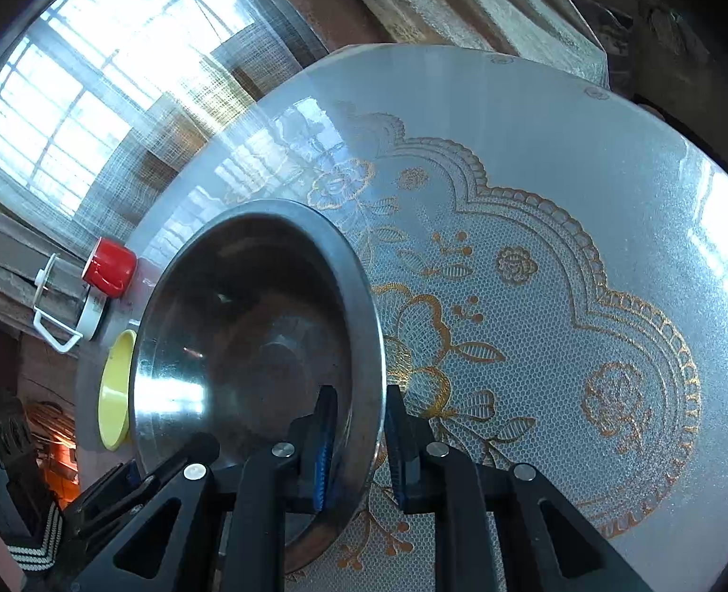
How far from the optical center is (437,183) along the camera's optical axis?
172mm

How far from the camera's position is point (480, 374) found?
115 mm

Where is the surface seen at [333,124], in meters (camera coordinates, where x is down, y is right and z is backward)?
(-0.184, -0.031, -0.271)

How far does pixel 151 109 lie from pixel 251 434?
36.17 inches

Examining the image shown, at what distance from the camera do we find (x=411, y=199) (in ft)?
0.574

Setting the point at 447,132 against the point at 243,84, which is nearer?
the point at 447,132

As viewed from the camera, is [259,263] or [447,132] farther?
[447,132]

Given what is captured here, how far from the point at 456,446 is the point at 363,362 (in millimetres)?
62

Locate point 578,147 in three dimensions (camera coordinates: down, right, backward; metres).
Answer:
(-0.105, 0.146, -0.139)

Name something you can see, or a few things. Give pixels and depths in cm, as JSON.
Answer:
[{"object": "yellow bowl", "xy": [114, 388], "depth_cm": 20.8}, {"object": "steel bowl", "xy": [252, 345], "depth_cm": 17.0}]

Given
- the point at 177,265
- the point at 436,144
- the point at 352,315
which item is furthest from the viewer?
the point at 436,144

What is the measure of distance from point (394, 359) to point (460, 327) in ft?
0.114

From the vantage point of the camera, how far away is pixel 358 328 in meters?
0.089

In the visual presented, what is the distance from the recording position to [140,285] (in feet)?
1.108

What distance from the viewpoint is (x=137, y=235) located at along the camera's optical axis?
47.6 cm

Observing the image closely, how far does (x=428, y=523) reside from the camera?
94 mm

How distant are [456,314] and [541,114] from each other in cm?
18.4

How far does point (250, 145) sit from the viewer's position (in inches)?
13.91
